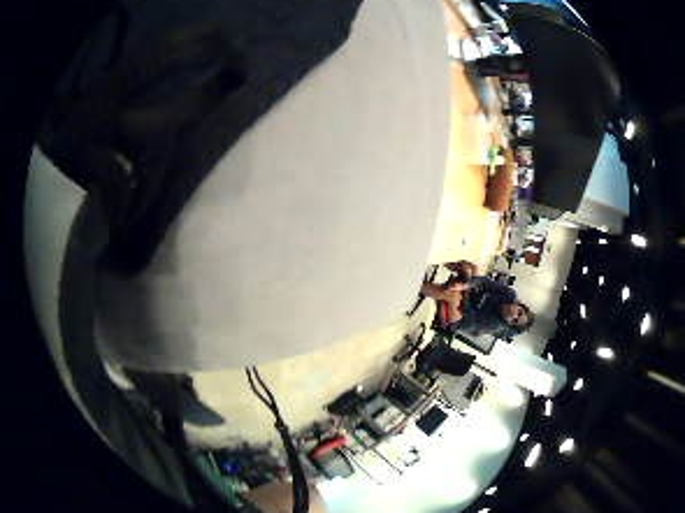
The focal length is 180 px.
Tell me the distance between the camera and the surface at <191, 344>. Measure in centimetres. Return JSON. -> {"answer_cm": 7.4}
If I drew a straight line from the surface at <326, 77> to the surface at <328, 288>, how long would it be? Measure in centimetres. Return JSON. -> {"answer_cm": 12.4}
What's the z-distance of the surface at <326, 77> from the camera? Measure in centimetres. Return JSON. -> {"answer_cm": 6.3}
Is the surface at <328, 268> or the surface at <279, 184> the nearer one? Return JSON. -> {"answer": "surface at <279, 184>"}
